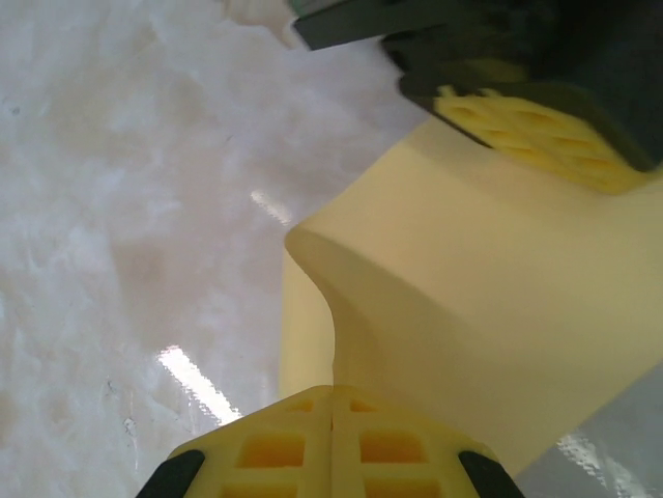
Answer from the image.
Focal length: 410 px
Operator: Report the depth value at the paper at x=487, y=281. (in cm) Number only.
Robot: 12.5
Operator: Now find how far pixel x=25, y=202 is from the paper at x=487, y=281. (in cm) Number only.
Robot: 19.0
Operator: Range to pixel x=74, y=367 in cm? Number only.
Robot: 15.3
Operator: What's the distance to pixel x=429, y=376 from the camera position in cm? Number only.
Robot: 12.4
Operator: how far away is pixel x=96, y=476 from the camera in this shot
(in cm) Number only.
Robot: 14.3
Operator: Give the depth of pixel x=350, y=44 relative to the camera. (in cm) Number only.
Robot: 15.2
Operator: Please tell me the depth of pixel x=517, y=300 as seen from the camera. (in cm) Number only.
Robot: 12.2
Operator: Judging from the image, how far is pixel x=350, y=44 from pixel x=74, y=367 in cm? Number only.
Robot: 16.1
